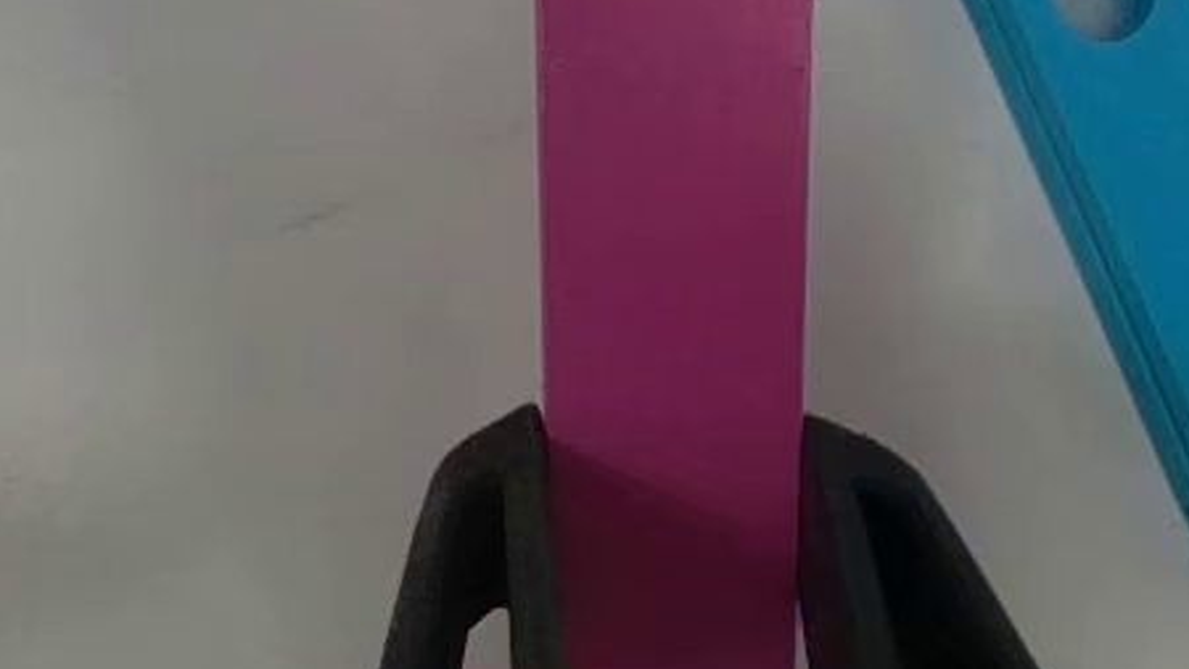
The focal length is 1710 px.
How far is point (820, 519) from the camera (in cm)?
11.4
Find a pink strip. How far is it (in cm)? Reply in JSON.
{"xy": [680, 138], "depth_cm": 11.1}
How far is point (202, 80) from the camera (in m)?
0.143
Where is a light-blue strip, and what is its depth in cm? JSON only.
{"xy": [1126, 138], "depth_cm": 15.0}
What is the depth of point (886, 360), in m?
0.154
